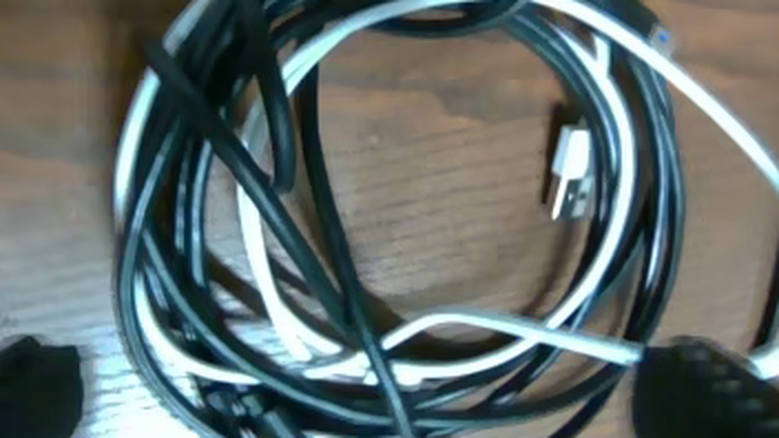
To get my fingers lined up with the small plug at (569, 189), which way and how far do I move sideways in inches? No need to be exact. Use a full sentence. The lateral move that lines the hand up with the small plug at (569, 189) is 2 in to the right.
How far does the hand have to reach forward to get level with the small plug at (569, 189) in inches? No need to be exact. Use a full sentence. Ignoring sideways offset, the small plug at (569, 189) is ahead of the fingertips along the gripper's axis by 4 in.
